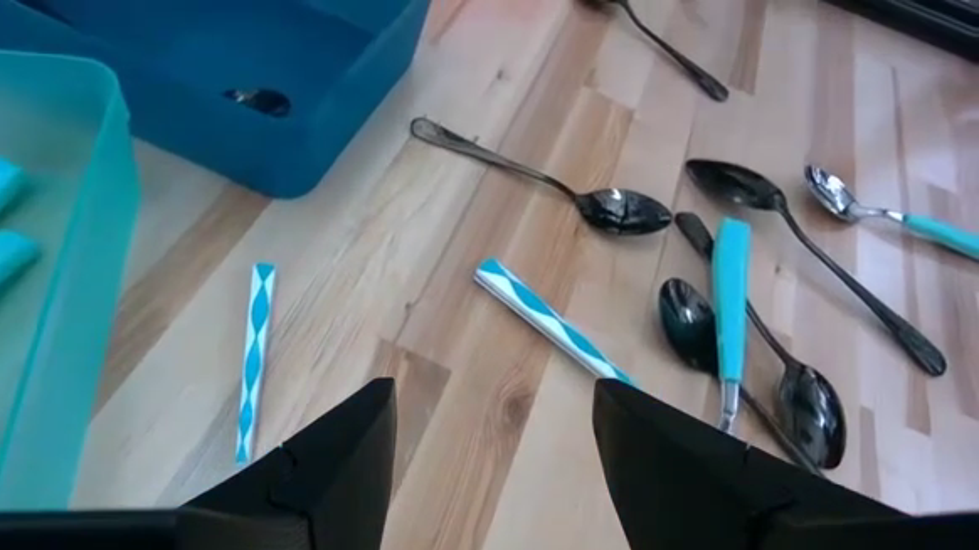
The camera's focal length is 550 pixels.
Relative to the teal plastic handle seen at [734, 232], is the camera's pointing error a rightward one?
No.

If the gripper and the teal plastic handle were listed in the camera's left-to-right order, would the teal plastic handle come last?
Yes.

